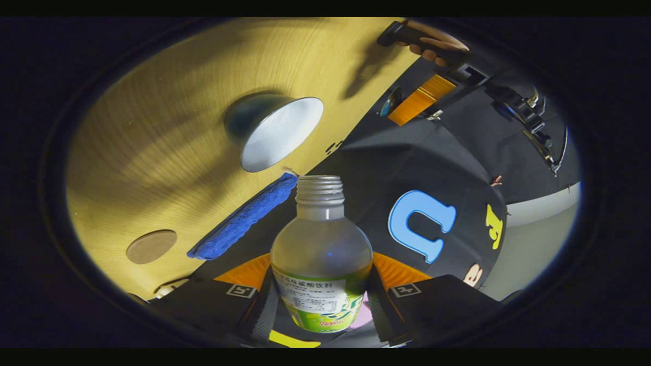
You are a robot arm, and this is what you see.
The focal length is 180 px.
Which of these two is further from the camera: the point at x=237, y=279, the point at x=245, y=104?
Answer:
The point at x=245, y=104
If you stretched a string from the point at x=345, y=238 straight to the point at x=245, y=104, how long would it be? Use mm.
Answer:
117 mm
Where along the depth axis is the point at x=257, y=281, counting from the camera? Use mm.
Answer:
78 mm
